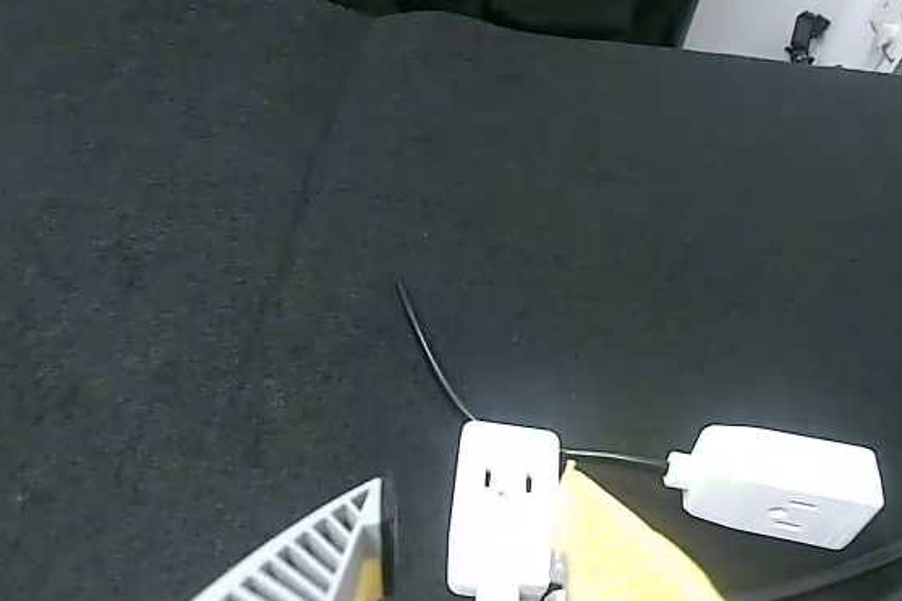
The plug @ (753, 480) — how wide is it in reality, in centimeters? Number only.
3.0
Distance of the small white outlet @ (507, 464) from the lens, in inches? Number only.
8.3
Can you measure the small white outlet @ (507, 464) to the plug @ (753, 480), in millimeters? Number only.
69
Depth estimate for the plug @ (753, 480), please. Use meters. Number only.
0.208
